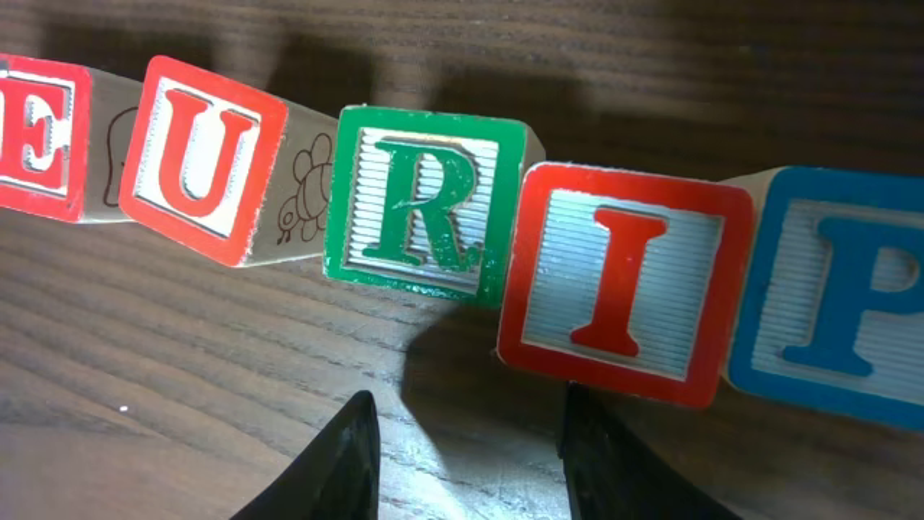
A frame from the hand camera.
For the block at 633,239, the width is 3.0 cm.
